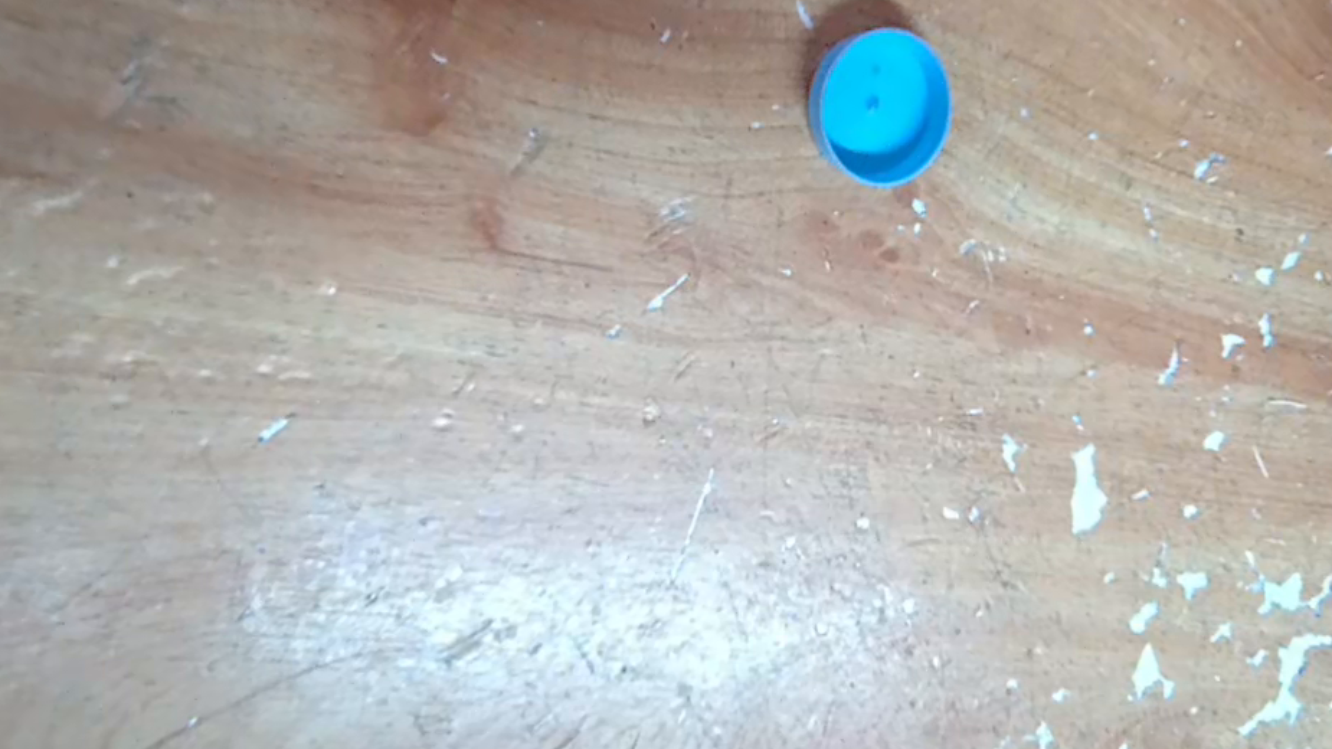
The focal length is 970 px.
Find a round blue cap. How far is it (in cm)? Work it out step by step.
Pixel: (879, 104)
Edges: (855, 36), (909, 184)
Size in pixels = √((909 - 855)² + (184 - 36)²) = 158 px
Real size ≈ 2.8 cm
Distance from the camera = focal length · real size / size in pixels = 970 · 2.8 / 158 = 17.2 cm
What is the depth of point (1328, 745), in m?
0.274
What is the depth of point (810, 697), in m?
0.204
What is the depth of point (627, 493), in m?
0.180
